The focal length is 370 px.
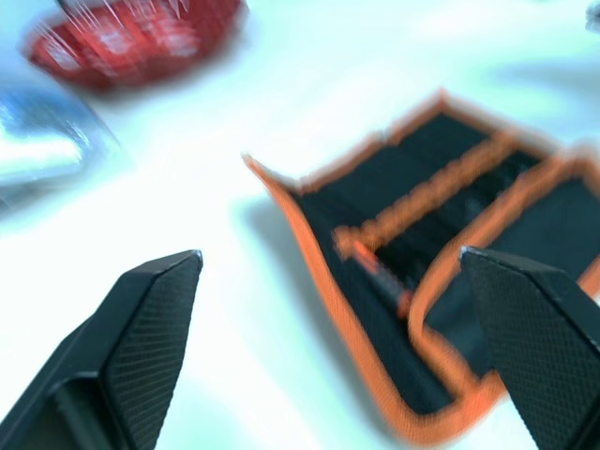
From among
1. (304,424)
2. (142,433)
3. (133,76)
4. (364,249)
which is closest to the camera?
(142,433)

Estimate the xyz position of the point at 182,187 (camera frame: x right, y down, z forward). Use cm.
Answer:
(-8.8, -2.7, 27.6)

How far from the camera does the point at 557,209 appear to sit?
209 mm

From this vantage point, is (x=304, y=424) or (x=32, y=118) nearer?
(x=304, y=424)

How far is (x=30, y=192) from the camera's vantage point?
27.6cm

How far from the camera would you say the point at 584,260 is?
190mm

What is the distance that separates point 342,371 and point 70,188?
0.830 feet

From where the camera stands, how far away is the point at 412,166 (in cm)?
24.9

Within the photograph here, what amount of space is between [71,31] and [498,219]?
48.1 cm

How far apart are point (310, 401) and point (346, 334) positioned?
0.109 feet

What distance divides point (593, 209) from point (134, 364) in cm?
24.5

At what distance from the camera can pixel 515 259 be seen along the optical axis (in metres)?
0.086

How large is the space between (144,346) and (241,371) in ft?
0.385

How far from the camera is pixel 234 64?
405 millimetres

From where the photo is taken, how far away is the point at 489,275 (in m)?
0.089

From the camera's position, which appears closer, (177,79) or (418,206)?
(418,206)

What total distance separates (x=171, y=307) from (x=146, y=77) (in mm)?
353

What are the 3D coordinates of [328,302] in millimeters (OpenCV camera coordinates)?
(14, 38, 177)

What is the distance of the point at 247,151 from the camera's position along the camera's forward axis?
0.963 feet

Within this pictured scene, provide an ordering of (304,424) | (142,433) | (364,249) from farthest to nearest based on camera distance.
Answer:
(364,249), (304,424), (142,433)

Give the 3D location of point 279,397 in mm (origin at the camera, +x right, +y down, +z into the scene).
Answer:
(-9, 78, 164)

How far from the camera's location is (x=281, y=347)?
18.0 centimetres

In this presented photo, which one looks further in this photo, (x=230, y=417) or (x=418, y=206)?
(x=418, y=206)
